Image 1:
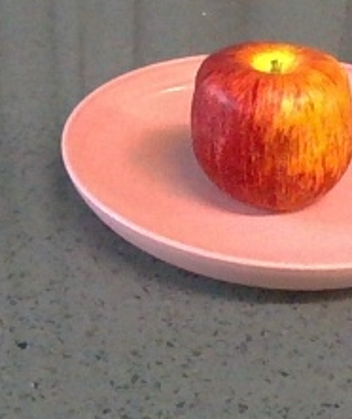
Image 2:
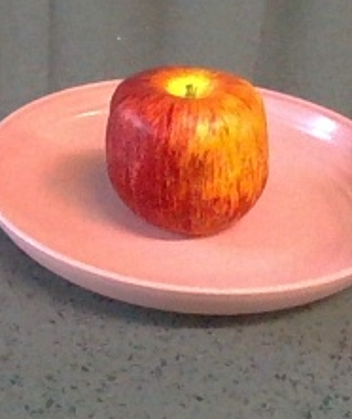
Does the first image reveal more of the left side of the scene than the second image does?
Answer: Yes.
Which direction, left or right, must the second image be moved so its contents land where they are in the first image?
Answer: Right.
